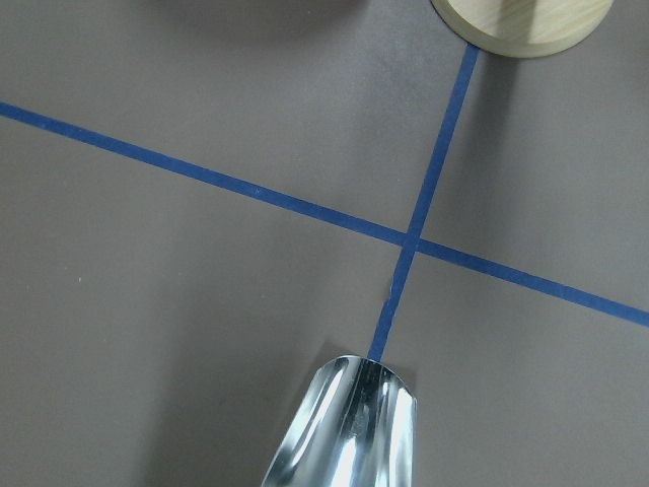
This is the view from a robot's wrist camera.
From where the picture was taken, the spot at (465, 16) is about 34.7 centimeters away.
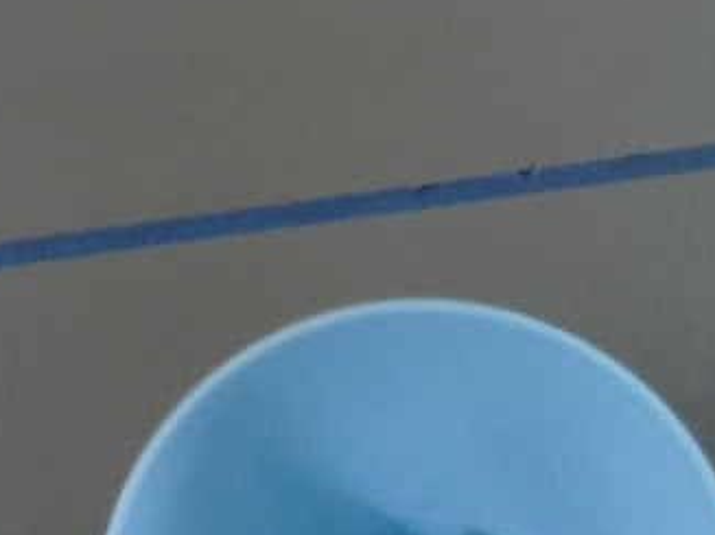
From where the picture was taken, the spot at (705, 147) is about 29.1 centimeters away.
